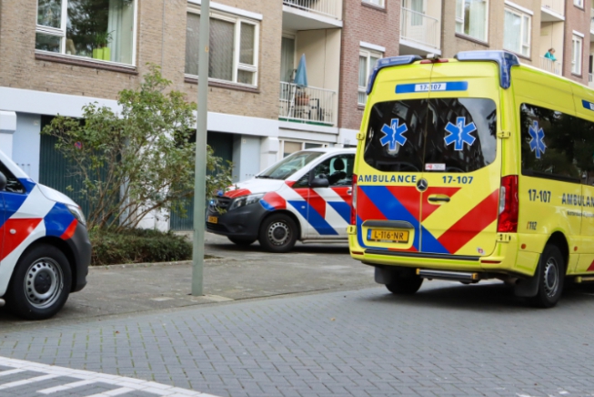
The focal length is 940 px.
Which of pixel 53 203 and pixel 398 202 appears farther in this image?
pixel 398 202

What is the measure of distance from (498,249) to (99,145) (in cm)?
669

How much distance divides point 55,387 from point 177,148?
28.1ft

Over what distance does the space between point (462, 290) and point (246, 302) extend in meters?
3.77

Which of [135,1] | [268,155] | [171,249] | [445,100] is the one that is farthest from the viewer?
[268,155]

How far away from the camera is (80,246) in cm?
916

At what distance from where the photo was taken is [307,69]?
27.7m

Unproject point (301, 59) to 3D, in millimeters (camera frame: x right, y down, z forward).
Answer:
(120, -3836, 26075)

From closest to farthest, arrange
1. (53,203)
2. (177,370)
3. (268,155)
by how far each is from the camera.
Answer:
(177,370), (53,203), (268,155)

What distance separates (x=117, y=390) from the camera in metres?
6.09

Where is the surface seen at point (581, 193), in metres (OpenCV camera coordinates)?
(3.56, -0.06, 11.97)

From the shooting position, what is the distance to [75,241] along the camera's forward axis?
9.10m

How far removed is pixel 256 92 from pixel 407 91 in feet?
42.9

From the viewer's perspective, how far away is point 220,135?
77.7 feet

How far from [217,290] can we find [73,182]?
332 inches

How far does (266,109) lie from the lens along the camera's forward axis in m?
24.3

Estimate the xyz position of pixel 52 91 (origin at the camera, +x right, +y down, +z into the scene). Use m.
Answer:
(-4.94, -2.16, 18.76)

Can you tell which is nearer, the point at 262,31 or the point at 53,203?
the point at 53,203

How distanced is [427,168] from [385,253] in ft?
3.72

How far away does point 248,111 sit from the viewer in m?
23.7

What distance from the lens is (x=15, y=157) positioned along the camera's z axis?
59.4ft

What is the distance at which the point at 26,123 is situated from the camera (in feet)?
60.7

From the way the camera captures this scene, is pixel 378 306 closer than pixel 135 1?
Yes
